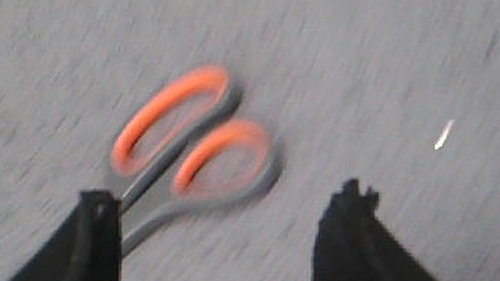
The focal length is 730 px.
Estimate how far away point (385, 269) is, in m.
0.088
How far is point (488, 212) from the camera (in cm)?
28.9
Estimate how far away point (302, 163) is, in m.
0.322
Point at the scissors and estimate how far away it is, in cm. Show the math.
Pixel: (154, 184)
Endpoints: (108, 185), (253, 121)
Span in pixels = sqrt((253 - 108)^2 + (185 - 121)^2) = 158 px
Real span: about 7.4 cm
Distance from the camera = focal length * real span / span in pixels = 730 * 7.4 / 158 = 34.2 cm
